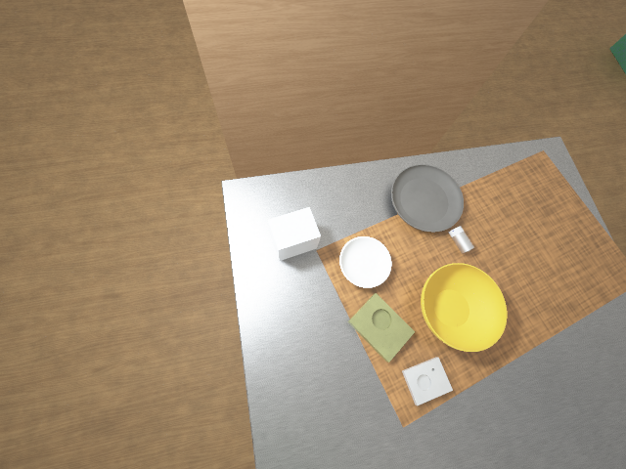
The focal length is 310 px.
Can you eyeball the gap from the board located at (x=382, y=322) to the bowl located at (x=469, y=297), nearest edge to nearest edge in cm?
about 2.5 cm

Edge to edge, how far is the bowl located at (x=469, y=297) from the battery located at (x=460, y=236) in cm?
about 4.2 cm

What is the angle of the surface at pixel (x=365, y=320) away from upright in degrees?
about 90 degrees

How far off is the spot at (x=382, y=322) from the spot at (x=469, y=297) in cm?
about 17.8 cm

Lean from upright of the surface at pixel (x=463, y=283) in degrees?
about 55 degrees

